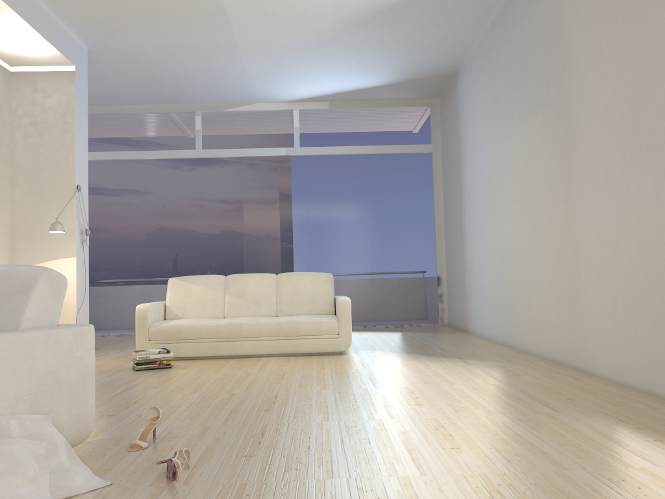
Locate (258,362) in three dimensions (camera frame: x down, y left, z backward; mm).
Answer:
(1065, 703, -5442)

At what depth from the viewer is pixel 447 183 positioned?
28.5 ft

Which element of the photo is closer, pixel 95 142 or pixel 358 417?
pixel 358 417

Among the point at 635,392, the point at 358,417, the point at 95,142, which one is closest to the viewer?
the point at 358,417

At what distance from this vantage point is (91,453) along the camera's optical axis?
2.58 metres

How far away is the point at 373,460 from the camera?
2.36 metres

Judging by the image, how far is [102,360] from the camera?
594 cm

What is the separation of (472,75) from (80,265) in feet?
17.0

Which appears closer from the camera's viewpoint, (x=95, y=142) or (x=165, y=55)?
(x=165, y=55)

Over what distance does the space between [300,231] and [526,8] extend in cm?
475

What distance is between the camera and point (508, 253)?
6.02m

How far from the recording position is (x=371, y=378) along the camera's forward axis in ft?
14.3

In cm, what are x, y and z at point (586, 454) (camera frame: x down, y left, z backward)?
(84, -104, -236)

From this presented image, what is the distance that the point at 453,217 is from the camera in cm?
839

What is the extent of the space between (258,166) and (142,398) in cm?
571

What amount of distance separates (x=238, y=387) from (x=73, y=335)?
1848mm

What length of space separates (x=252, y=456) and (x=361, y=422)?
0.73 meters

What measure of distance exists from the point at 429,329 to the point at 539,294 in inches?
130

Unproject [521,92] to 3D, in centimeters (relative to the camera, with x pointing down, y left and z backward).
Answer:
(-151, -182, -554)

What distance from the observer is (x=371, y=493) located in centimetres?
200

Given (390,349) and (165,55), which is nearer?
(390,349)

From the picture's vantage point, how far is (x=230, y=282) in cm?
644

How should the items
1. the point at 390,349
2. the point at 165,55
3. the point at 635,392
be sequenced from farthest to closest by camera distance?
the point at 165,55 → the point at 390,349 → the point at 635,392
